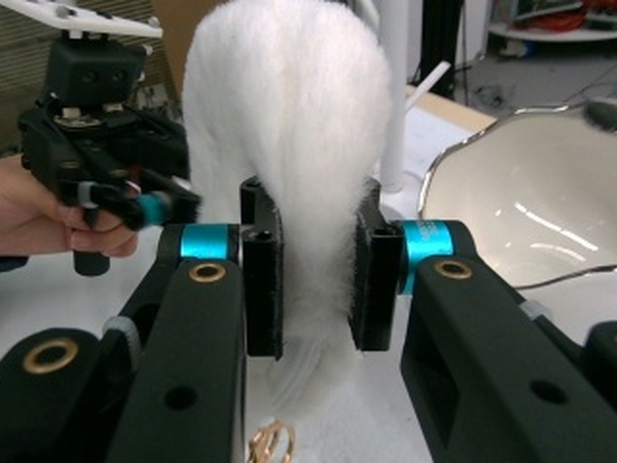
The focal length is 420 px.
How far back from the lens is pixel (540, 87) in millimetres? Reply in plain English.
Pixel (540, 87) sits about 2241 mm away.
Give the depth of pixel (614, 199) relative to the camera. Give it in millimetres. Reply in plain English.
It's about 239 mm away.
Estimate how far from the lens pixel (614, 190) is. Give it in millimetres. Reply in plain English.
It's roughly 240 mm from the lens.
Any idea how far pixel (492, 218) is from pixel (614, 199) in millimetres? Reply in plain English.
Close to 59 mm.
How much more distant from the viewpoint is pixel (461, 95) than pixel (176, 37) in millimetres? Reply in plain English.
by 655 mm
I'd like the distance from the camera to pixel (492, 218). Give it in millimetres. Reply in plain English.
That's 263 mm.
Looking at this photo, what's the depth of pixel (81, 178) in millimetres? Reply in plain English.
The depth is 192 mm.
